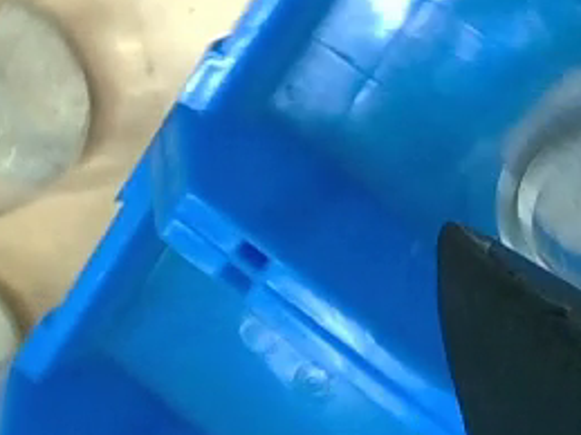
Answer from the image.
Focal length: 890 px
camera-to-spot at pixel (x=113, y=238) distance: 37.5 cm
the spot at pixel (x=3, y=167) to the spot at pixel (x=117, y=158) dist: 6.6 cm
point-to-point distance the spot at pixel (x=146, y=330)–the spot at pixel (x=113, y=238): 7.8 cm
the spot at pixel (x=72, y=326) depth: 39.0 cm
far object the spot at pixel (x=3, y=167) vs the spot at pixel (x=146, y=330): the spot at pixel (x=146, y=330)
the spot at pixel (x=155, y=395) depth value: 43.7 cm
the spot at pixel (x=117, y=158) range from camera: 42.6 cm
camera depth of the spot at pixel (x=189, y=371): 43.8 cm
